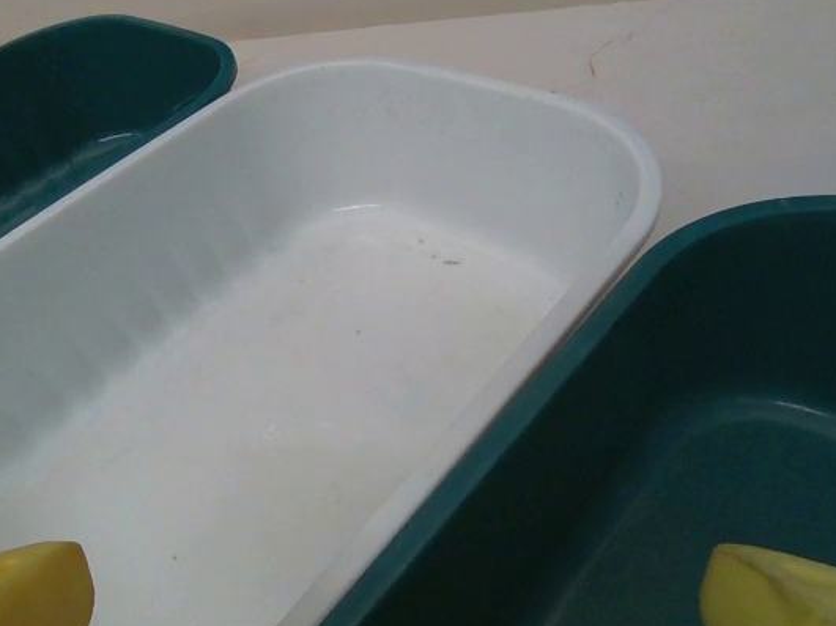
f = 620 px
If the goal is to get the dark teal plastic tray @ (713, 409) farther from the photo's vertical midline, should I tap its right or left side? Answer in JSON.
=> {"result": "left"}
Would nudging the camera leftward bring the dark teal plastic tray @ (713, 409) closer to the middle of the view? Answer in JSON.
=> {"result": "no"}
